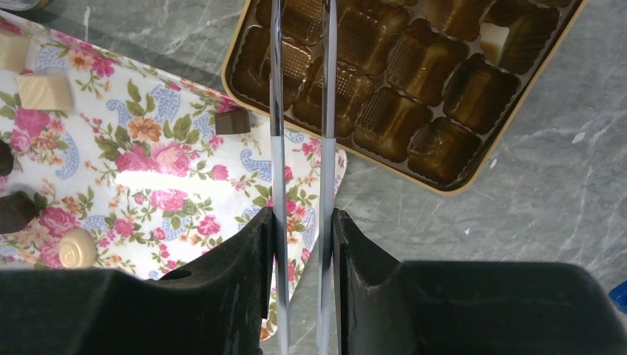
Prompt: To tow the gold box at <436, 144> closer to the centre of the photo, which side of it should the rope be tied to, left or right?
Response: Left

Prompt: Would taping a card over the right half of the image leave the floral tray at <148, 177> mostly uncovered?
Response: Yes

